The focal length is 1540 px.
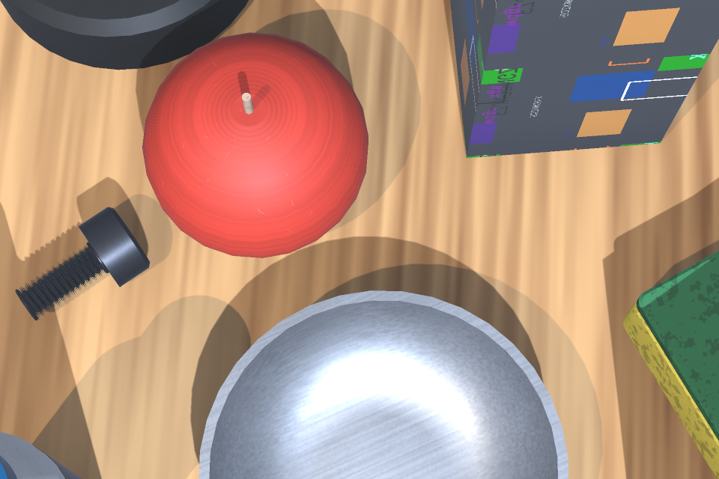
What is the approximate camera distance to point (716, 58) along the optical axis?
0.51m

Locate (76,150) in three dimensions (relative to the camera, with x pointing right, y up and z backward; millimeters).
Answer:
(-91, 29, -498)

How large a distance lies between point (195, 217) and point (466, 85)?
0.316 ft

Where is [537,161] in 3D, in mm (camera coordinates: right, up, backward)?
(57, 25, -497)

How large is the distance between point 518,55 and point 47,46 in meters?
0.17

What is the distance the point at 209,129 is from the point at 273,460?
0.339ft

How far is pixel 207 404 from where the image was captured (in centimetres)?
47.6

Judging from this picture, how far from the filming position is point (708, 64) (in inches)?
19.92

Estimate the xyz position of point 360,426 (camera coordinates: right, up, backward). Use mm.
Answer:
(0, -57, -470)

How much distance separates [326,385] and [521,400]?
0.06 m

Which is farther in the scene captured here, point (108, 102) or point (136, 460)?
point (108, 102)

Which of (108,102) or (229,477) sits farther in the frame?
(108,102)

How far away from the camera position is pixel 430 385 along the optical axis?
1.547 ft

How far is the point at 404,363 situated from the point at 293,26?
0.12m

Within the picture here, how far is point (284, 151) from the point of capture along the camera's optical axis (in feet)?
1.43

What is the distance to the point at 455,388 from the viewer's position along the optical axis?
470 mm

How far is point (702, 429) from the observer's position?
45.5 centimetres

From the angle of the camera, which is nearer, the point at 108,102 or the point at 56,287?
the point at 56,287

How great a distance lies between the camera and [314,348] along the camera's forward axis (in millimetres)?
465

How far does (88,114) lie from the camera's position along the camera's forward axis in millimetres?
502

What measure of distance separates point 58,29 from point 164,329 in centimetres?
9.9
